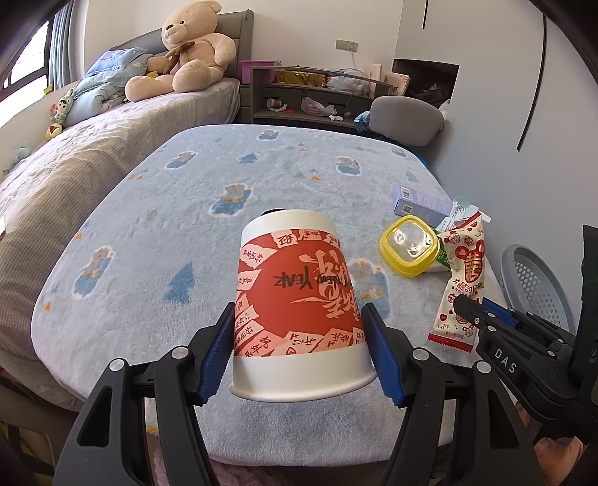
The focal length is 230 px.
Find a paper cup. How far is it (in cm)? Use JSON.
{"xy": [299, 338], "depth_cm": 8.1}
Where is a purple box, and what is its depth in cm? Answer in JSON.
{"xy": [428, 208], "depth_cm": 31.2}
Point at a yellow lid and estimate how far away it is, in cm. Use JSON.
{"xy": [410, 247], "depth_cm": 24.9}
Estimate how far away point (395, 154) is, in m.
0.54
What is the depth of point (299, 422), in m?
0.14
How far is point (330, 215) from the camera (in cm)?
31.8
